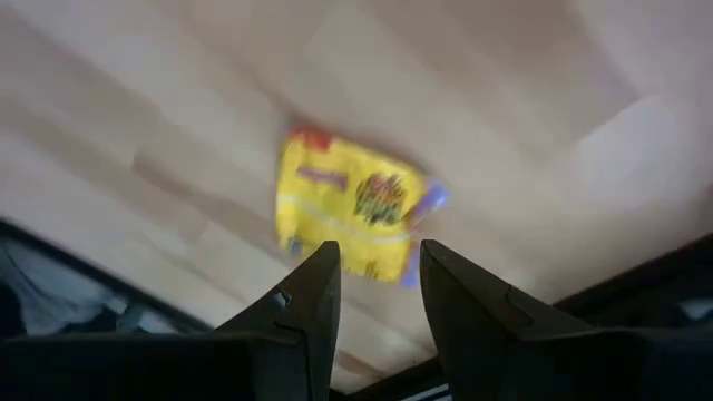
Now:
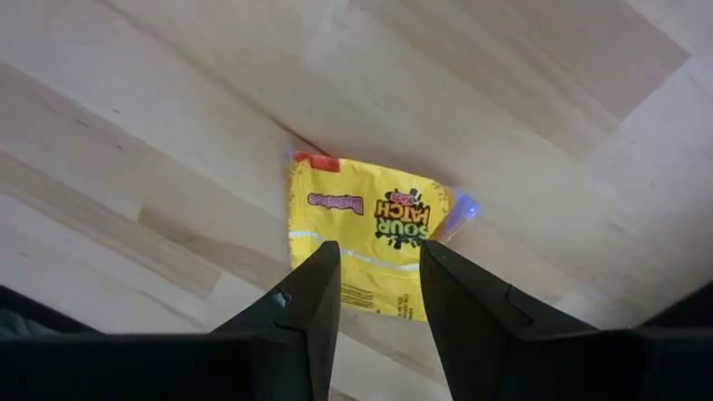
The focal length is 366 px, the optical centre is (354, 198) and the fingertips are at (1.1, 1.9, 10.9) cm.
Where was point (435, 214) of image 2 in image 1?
[409, 198]
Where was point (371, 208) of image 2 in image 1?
[354, 187]
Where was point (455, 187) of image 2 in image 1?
[430, 176]
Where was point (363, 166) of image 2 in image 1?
[351, 151]
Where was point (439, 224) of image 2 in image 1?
[411, 207]
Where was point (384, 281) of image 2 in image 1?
[357, 248]
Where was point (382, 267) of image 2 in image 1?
[357, 237]
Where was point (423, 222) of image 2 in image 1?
[398, 204]
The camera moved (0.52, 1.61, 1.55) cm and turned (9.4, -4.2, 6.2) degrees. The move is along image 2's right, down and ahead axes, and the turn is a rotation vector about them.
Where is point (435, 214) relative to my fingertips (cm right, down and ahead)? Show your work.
In image 1: (409, 198)
Lens distortion: small
Corrected for the turn = (409, 198) rotated by (-9.4, 4.2, -6.2) degrees = (441, 251)
Disparity in y = 251 − 214 = 37 px
Pixels from centre = 251 − 198 = 53 px
Depth = (focal length × move down − pixels from centre × move ahead) / disparity = (366 × 1.61 − 53 × 1.55) / 37 = (589.26 − 82.15) / 37 = 507.11 / 37 = 13.7 cm
Right of the camera = (x − centre x) × depth / focal length = (435 − 354) × 13.7 / 366 = 3.0 cm
Down from the camera = (y − centre y) × depth / focal length = (214 − 198) × 13.7 / 366 = 0.6 cm
Offset = (right, down, depth) − fingertips = (3.0, 0.6, 13.7) − (1.1, 1.9, 10.9) = (1.9, -1.3, 2.8) cm
Between the fingers? no
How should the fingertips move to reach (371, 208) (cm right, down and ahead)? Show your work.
In image 1: (354, 187)
Lens distortion: small
Corrected for the turn = (354, 187) rotated by (-9.4, 4.2, -6.2) degrees = (383, 246)
Disparity in y = 246 − 208 = 38 px
Pixels from centre = 246 − 198 = 48 px
Depth = (focal length × move down − pixels from centre × move ahead) / disparity = (366 × 1.61 − 48 × 1.55) / 38 = (589.26 − 74.4) / 38 = 514.86 / 38 = 13.5 cm
Right of the camera = (x − centre x) × depth / focal length = (371 − 354) × 13.5 / 366 = 0.6 cm
Down from the camera = (y − centre y) × depth / focal length = (208 − 198) × 13.5 / 366 = 0.4 cm
Offset = (right, down, depth) − fingertips = (0.6, 0.4, 13.5) − (1.1, 1.9, 10.9) = (-0.5, -1.5, 2.6) cm
Between the fingers? no
